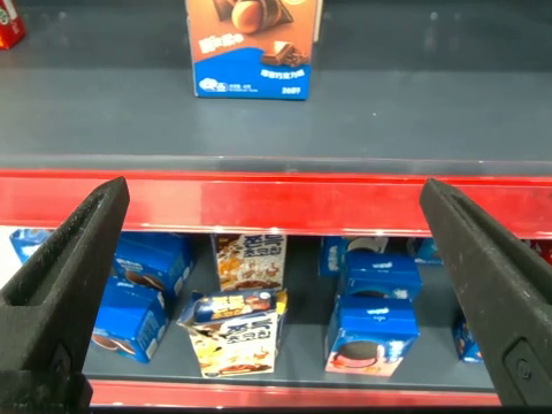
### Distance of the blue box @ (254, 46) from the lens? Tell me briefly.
Depth: 25.1 cm.

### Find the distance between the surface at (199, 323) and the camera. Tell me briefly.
The surface at (199, 323) sits about 41.2 cm away.

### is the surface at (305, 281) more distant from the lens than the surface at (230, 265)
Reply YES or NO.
YES

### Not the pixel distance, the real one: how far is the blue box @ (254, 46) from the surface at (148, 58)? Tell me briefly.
My estimate is 11.9 cm.

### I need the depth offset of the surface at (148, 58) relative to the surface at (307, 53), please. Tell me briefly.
It's 6.2 cm farther away.

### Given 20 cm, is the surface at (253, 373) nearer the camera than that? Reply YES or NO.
NO

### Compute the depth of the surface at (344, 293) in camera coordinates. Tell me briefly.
49.7 cm.

